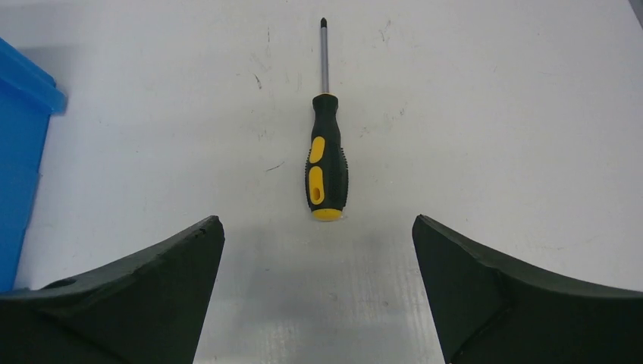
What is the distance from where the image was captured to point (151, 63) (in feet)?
0.805

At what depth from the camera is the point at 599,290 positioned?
0.219 feet

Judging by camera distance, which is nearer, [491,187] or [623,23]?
[491,187]

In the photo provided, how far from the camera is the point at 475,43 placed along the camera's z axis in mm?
244

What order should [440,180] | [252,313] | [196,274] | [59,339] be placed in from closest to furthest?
[59,339]
[196,274]
[252,313]
[440,180]

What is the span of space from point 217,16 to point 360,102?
0.444 feet

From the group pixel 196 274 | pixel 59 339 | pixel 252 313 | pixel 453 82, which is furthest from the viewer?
pixel 453 82

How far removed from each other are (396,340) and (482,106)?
165mm

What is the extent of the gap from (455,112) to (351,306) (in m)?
0.147

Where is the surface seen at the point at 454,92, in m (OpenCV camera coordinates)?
(0.094, -0.065, 0.232)

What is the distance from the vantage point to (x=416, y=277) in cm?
19.6

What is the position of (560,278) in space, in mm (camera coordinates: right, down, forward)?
(58, 23, 79)

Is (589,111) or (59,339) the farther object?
(589,111)

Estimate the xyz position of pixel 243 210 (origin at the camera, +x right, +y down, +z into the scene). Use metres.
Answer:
(-0.050, 0.016, 0.210)

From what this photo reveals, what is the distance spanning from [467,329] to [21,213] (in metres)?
0.259

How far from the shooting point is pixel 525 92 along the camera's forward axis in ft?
0.756

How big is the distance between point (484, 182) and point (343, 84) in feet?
0.384

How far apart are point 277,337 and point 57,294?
0.475 feet

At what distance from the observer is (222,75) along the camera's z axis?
0.789 ft

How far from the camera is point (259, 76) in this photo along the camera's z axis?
0.786 ft

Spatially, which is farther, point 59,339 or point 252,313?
point 252,313

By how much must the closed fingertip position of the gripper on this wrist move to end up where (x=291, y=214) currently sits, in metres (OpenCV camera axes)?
(-0.018, 0.001, 0.059)

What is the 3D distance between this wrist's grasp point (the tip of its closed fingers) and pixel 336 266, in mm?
60

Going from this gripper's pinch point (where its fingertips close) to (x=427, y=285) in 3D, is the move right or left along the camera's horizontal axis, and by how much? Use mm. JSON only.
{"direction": "right", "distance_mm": 44}

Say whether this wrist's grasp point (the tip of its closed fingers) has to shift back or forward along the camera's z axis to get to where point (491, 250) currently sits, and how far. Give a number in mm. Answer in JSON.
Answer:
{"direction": "back", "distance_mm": 50}

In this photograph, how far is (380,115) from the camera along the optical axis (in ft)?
0.747

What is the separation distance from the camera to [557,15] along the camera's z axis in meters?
0.250
